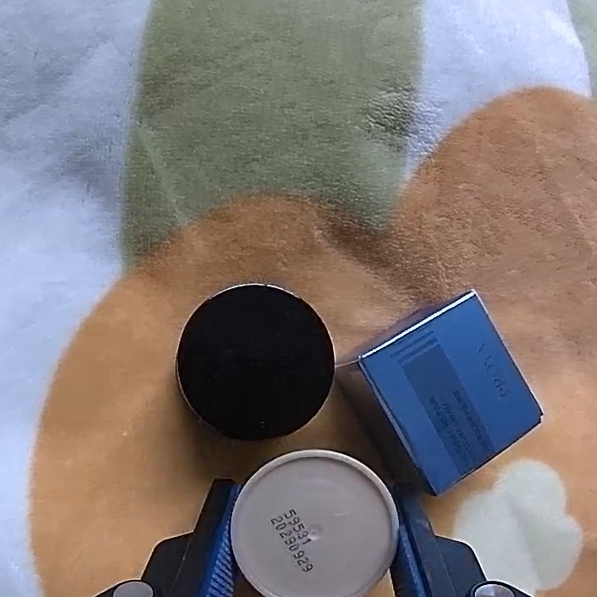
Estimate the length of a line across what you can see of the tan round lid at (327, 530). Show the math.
Physical size ≈ 3.3 cm
Edge pixels: (231, 530), (397, 530)
Apparent size = 397 - 231 = 166 px
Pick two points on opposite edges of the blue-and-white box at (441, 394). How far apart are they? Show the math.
Physical size ≈ 3.7 cm
Edge pixels: (399, 324), (484, 463)
Apparent size = √((484 - 399)² + (463 - 324)²) = 163 px
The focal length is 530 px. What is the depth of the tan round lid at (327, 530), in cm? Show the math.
Distance = focal length · physical size / apparent size = 530 · 3.3 / 166 = 10.5 cm
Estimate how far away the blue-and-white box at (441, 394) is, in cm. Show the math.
Distance = focal length · physical size / apparent size = 530 · 3.7 / 163 = 12.0 cm
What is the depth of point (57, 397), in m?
0.117
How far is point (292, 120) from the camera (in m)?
0.123
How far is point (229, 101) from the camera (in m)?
0.118
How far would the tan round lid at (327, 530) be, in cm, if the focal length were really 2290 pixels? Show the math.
Distance = focal length · physical size / apparent size = 2290 · 3.3 / 166 = 45.5 cm
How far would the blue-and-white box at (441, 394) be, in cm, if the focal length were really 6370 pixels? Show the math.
Distance = focal length · physical size / apparent size = 6370 · 3.7 / 163 = 144.6 cm
